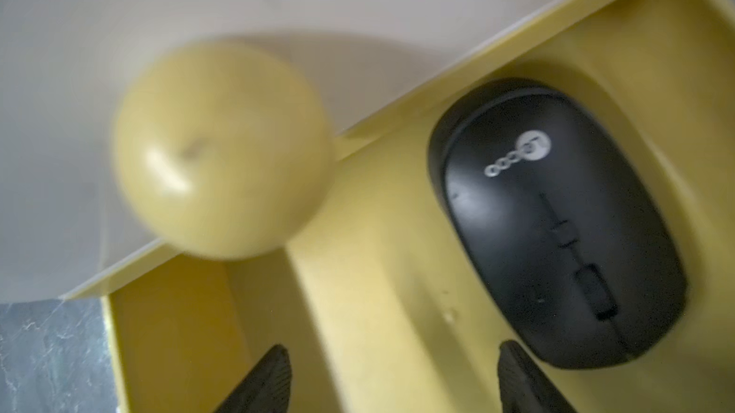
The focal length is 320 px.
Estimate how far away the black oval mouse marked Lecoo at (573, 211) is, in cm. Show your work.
Real size: about 5.7 cm
Edge pixels: (477, 270), (635, 175)
Apparent size = sqrt((635 - 477)^2 + (270 - 175)^2) = 184 px
Distance = focal length * real size / apparent size = 320 * 5.7 / 184 = 9.9 cm
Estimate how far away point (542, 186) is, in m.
0.104
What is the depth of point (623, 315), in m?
0.095
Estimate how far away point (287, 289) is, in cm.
15.1
